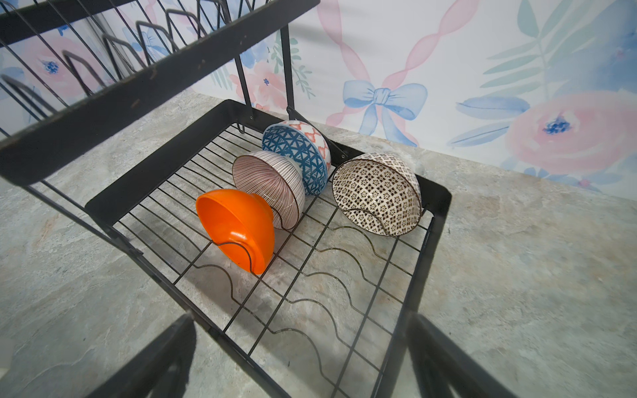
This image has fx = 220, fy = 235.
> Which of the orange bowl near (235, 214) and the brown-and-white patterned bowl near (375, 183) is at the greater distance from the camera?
brown-and-white patterned bowl
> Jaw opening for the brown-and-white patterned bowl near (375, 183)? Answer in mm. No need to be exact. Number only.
114
